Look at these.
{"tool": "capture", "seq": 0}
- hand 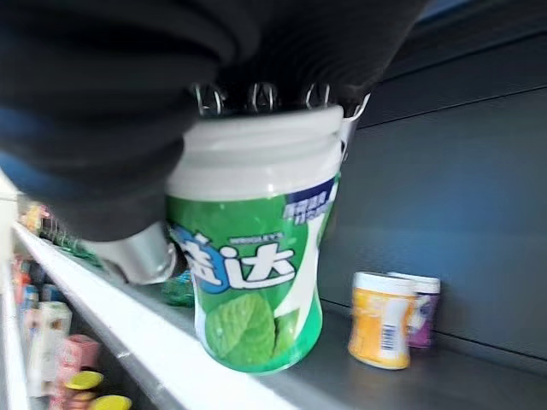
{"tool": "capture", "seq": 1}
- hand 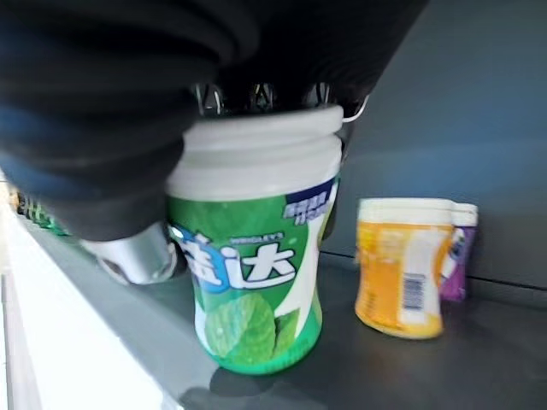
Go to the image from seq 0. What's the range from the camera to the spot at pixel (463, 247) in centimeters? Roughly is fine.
36 cm, roughly.
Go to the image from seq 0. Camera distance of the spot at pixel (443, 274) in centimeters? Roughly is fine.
Around 37 cm.
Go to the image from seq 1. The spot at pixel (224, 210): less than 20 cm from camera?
Yes.
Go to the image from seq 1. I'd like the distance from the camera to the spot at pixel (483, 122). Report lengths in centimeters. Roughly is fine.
It's about 28 cm away.
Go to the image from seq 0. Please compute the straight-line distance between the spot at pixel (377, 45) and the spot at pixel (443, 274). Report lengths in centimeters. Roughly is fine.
Straight line: 40 cm.
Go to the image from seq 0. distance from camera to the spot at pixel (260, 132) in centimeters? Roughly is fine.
7 cm from the camera.
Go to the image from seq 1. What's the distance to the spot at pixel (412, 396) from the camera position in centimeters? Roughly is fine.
Estimated at 12 cm.
